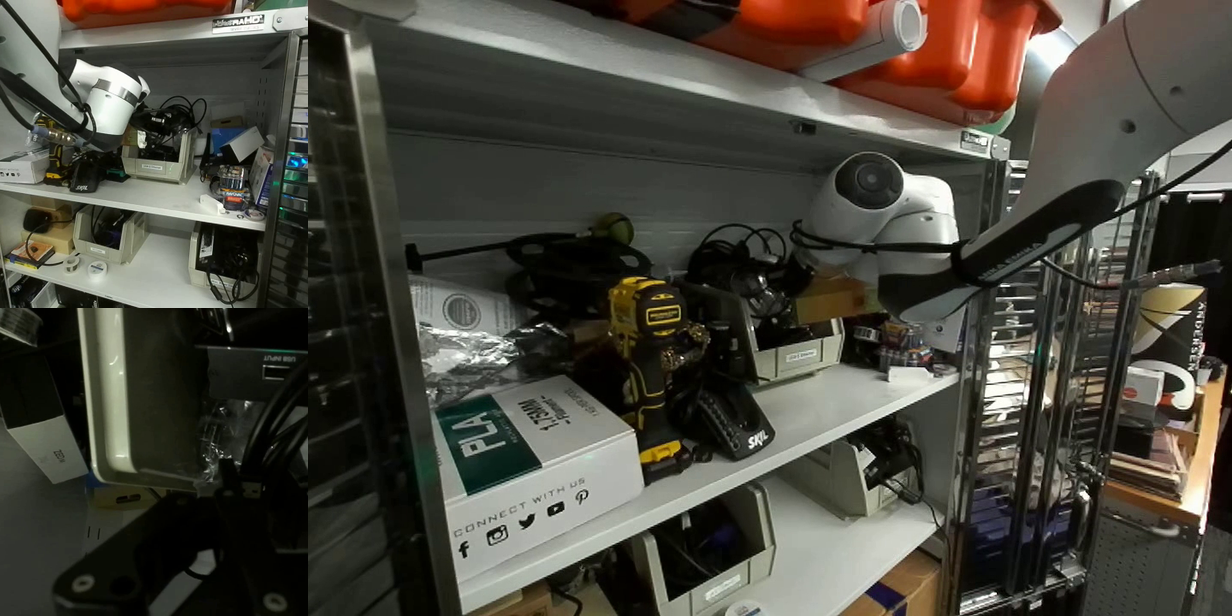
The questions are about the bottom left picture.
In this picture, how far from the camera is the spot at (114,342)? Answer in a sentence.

The camera is separated from the spot at (114,342) by 15.4 cm.

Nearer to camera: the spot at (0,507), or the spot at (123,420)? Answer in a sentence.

Measured from the camera, the closer of the spot at (0,507) and the spot at (123,420) is the spot at (123,420).

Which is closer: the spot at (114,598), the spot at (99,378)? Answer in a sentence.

When the spot at (114,598) and the spot at (99,378) are compared by distance to the camera, the closer is the spot at (114,598).

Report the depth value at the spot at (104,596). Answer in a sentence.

Seen from the camera, the spot at (104,596) lies at a depth of 8.2 cm.

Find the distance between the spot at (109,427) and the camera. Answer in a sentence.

Looking through the camera, the spot at (109,427) is about 16.9 cm away.

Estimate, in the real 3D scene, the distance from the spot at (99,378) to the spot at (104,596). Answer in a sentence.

The straight-line distance between the spot at (99,378) and the spot at (104,596) is 11.1 cm.

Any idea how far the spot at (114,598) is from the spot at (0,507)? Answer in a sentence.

A straight line from the spot at (114,598) to the spot at (0,507) would be 35.4 cm long.

